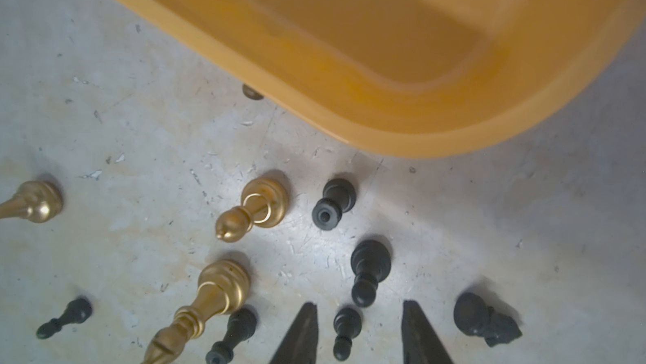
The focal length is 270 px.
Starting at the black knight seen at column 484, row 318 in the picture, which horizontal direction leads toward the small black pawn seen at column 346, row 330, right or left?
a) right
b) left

b)

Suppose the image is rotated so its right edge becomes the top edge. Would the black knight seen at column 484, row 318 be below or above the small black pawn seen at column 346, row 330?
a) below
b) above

b)

